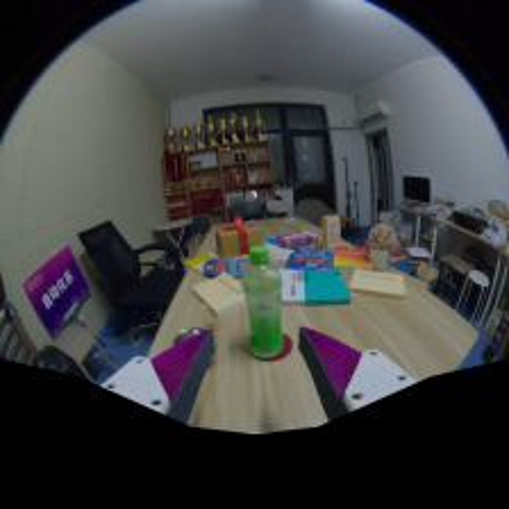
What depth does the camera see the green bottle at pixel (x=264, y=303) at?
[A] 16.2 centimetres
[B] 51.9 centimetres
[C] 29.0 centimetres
C

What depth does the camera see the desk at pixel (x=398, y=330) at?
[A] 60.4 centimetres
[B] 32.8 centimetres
B

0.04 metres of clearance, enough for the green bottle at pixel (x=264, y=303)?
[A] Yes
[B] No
B

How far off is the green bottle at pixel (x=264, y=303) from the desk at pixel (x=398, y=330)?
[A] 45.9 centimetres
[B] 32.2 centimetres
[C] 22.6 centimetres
B

